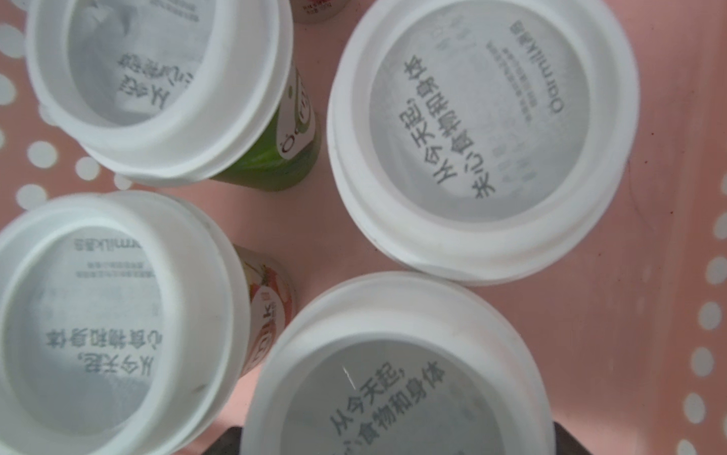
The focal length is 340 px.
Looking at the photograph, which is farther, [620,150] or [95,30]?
[95,30]

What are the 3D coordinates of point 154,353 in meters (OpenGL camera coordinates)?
(-0.053, -0.030, -0.085)

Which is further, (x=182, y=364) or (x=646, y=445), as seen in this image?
(x=646, y=445)

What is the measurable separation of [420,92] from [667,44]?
13.7 centimetres

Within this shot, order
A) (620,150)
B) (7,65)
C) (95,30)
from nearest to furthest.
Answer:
(620,150) → (95,30) → (7,65)

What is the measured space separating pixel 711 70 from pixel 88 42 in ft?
0.73

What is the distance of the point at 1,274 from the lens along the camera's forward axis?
0.09 meters

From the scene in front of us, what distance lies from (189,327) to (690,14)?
218 millimetres

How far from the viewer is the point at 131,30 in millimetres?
93

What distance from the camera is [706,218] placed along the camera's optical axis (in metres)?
0.13

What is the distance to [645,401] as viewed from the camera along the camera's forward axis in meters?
0.13

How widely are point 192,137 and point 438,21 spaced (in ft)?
0.22

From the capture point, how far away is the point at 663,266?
0.444 ft

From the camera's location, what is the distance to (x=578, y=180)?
7.3 centimetres

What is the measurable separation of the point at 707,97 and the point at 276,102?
171 mm

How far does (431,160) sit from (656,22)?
0.14 meters

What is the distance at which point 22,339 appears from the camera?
0.298 feet

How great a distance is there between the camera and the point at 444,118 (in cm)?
8.1

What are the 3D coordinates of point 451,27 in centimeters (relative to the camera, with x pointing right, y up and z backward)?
(2.1, 4.4, -8.2)

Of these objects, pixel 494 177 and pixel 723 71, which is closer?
pixel 494 177

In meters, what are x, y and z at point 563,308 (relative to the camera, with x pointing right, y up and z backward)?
(0.083, -0.032, -0.139)

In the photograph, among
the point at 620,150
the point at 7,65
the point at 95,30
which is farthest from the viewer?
the point at 7,65

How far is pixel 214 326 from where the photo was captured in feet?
0.29
